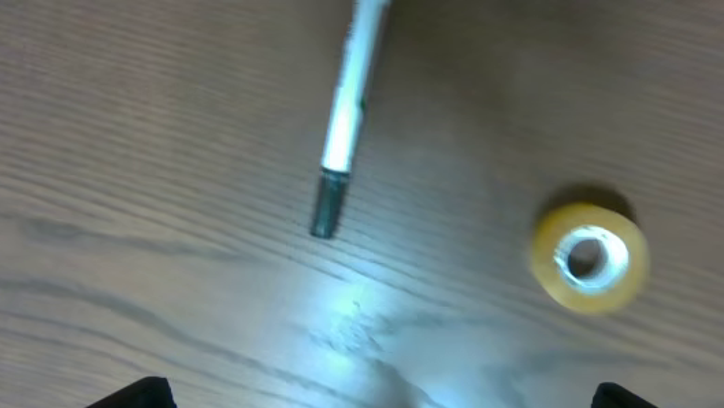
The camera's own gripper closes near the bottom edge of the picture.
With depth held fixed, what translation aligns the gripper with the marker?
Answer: left by 1 cm and up by 7 cm
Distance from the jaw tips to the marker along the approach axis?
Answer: about 17 cm
